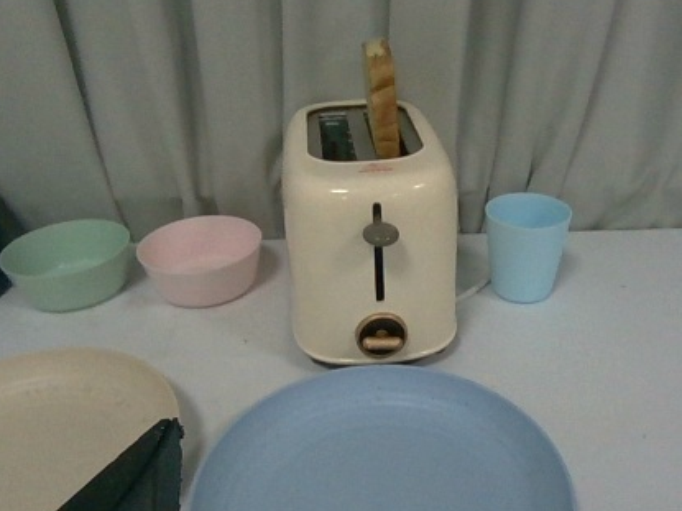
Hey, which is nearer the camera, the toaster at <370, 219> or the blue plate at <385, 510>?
The blue plate is closest.
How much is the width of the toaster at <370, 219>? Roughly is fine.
Somewhere near 13 cm.
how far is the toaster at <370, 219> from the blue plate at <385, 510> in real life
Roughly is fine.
Just about 19 cm.
